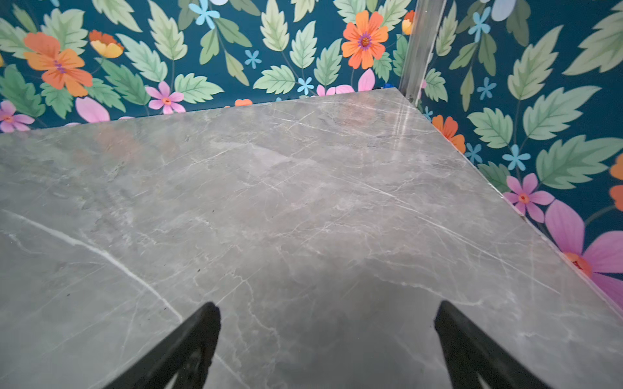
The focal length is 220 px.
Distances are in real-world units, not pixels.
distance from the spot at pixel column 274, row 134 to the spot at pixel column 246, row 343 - 0.25 m
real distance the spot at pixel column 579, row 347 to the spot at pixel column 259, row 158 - 0.34 m
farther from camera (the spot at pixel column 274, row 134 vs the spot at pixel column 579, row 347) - The spot at pixel column 274, row 134
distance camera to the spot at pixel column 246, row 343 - 0.16 m
